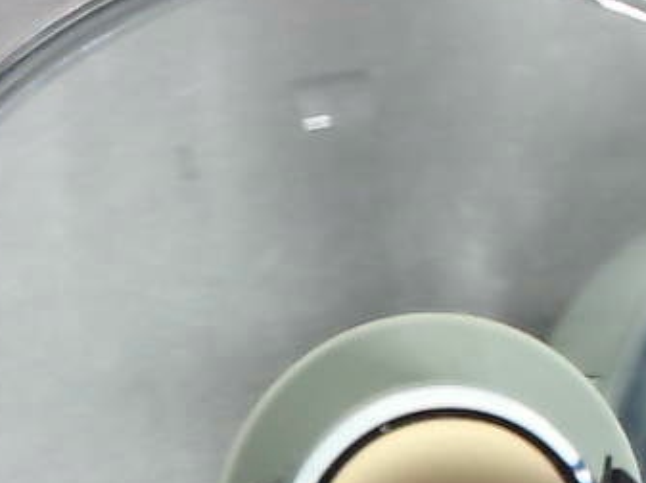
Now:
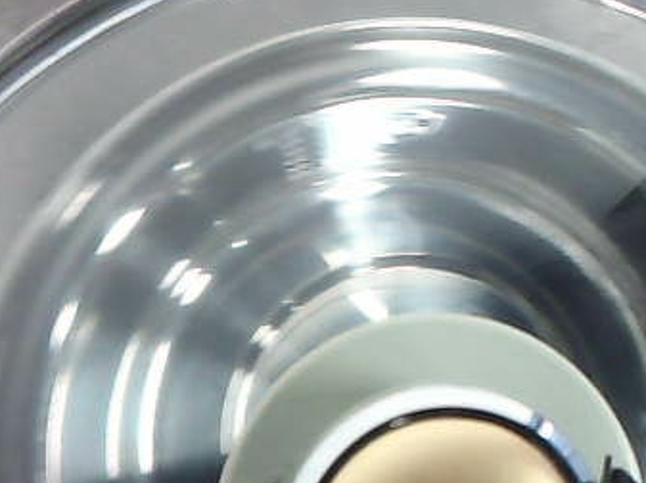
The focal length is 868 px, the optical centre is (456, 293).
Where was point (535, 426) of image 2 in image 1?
moved
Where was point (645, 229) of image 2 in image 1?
out of view
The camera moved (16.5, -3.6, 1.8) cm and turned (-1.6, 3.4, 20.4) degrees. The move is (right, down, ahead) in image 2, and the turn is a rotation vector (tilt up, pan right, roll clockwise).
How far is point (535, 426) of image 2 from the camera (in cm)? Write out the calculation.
Same point in image 1: it moved, so can't triangulate
Estimated depth ≈ 12.1 cm
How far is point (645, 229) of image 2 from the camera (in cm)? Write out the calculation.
Same point in image 1: out of view, so can't triangulate
Estimated depth ≈ 26.1 cm
